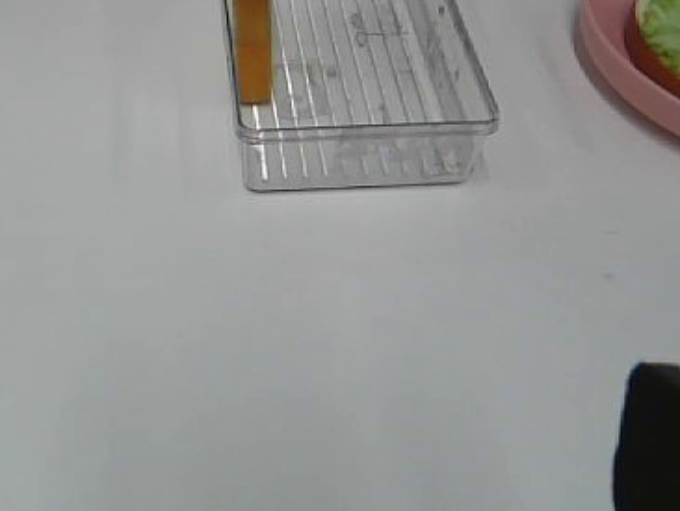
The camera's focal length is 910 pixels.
The surface at [649, 288] vs the surface at [80, 482]: how much deeper into the scene is the first (cm)? Number only.
Answer: 10.0
Which of the surface at [300, 88] and the surface at [491, 359] is at the greater distance from the camera?
Answer: surface at [300, 88]
Please report the distance between the lens and the surface at [653, 320]. Use cm. Number only.
Answer: 45.5
I'd like the distance from the camera to the surface at [261, 285]. Use cm. Number only.
Answer: 43.9
Find the distance between the surface at [235, 368] and the camera. Use cm. Number only.
Answer: 40.8
The surface at [649, 288] and the surface at [491, 359]: distance (cm)? Number only.
Answer: 9.5
